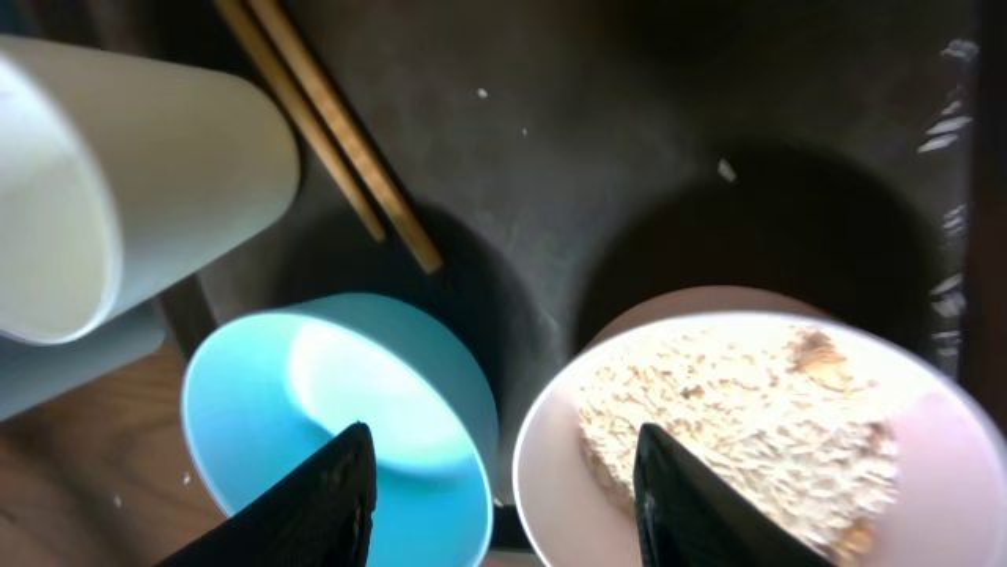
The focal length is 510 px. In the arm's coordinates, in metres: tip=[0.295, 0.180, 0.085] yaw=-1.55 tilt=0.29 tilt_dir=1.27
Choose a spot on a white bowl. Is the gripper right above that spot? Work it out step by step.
White bowl: at (941, 528)
Where the gripper would land: (571, 299)
Gap right in the image ≈ 0.106 m
Gap up in the image ≈ -0.042 m
Image right, in the arm's axes = (cos(yaw), sin(yaw)) = (cos(-1.55), sin(-1.55)) = (0.021, -1.000)
Image up, in the arm's axes = (-sin(yaw), cos(yaw)) = (1.000, 0.021)
Move = gap right × image right + gap up × image up = 0.106 × (0.021, -1.000) + (-0.042) × (1.000, 0.021) = (-0.040, -0.107) m
Goal = tip + move = (0.295, 0.180) + (-0.040, -0.107) = (0.255, 0.073) m
Length of the move = √((-0.040)² + (-0.107)²) = 0.114 m
Lined up (within 0.02 m)? 0.114 ≥ 0.02, so no
